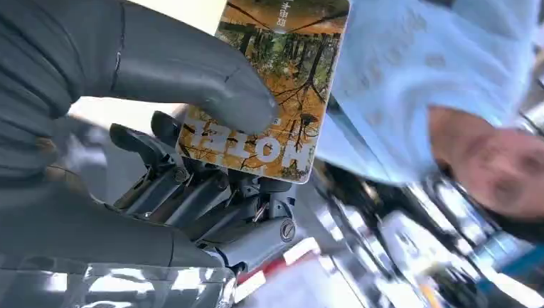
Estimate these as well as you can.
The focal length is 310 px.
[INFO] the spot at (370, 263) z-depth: 185.6cm
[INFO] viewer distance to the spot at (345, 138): 77.0cm
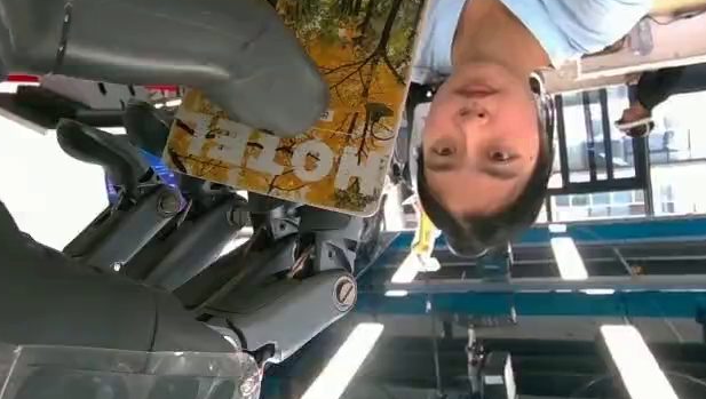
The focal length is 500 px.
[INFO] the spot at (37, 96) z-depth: 111.9cm
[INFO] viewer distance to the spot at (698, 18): 236.8cm
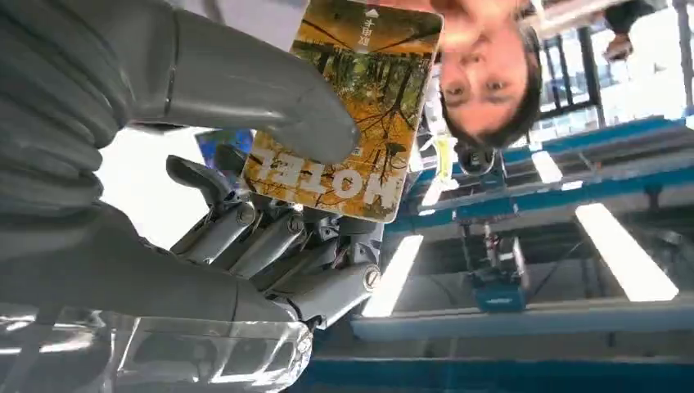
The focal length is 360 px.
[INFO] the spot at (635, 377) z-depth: 158.7cm
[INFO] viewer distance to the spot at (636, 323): 174.3cm
